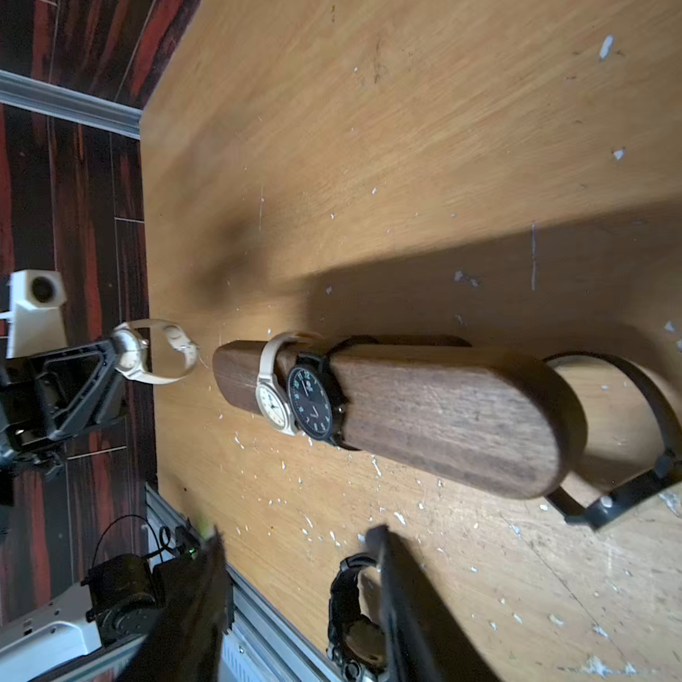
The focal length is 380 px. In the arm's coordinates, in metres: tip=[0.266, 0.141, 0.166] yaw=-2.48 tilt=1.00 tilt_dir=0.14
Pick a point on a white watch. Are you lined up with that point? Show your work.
White watch: at (132, 349)
Spot straight below the gripper: (472, 479)
Gap right in the image ~ -0.234 m
Gap up in the image ~ 0.036 m
Image right, in the arm's axes = (cos(yaw), sin(yaw)) = (cos(-2.48), sin(-2.48)) = (-0.789, -0.614)
Image up, in the arm's axes = (-sin(yaw), cos(yaw)) = (0.614, -0.789)
Move = gap right * image right + gap up * image up = -0.234 * (-0.789, -0.614) + 0.036 * (0.614, -0.789) = (0.207, 0.115) m
Target = tip + move = (0.266, 0.141) + (0.207, 0.115) = (0.473, 0.256) m
Length of the move = sqrt(0.207**2 + 0.115**2) = 0.237 m
Lined up (within 0.02 m)? 0.237 >= 0.02, so no
